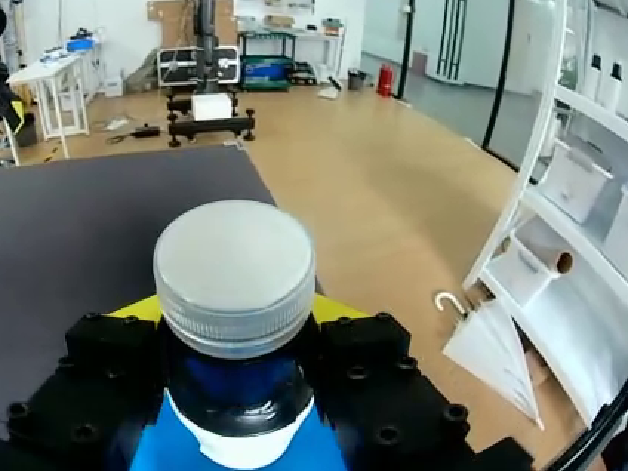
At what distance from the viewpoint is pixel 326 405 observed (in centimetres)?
8.5

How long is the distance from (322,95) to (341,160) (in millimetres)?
1614

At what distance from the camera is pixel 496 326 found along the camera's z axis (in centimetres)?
107.4

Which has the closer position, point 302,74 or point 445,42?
point 445,42

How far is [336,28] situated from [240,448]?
4.786 m

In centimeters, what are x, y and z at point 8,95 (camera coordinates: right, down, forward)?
(-35.3, -15.0, 20.5)

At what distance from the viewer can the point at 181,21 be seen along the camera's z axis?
9.209 feet

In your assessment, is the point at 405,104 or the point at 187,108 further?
the point at 405,104

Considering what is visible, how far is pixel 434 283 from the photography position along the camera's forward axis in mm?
1432

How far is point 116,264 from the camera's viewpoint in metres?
0.312

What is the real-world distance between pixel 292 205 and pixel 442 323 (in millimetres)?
1033

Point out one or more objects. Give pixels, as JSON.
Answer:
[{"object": "grey cap", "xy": [237, 274]}]

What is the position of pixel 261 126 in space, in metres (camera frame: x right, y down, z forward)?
(-0.440, -0.933, 2.550)

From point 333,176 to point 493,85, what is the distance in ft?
7.073

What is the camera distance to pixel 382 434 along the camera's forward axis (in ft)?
0.205

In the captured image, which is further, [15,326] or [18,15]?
[18,15]

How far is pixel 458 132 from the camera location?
3.179 m

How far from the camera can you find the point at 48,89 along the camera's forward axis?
70.95 inches
